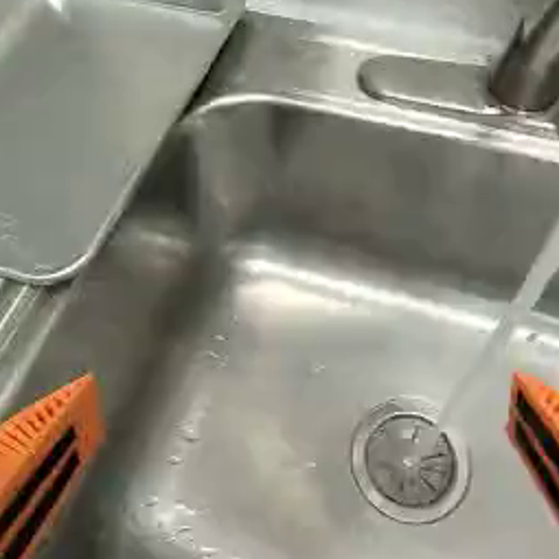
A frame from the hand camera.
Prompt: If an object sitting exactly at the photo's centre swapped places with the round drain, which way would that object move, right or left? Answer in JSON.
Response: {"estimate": "right"}

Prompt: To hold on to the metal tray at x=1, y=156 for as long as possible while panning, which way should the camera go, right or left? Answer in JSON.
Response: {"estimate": "left"}

